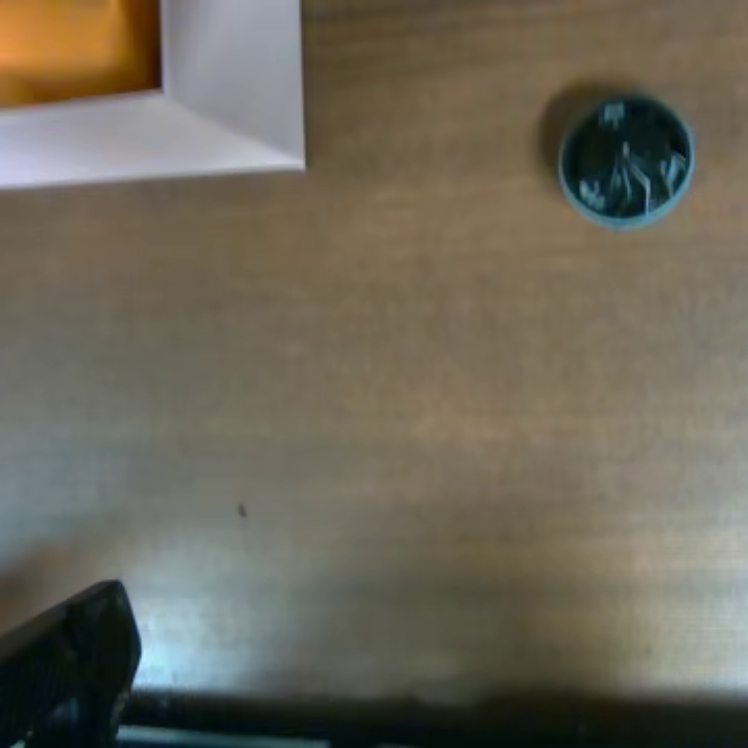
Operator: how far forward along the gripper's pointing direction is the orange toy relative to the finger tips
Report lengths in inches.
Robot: 9.0
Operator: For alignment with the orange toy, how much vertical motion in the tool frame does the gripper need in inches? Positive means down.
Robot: -3.0
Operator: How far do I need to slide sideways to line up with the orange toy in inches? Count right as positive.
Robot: -7.2
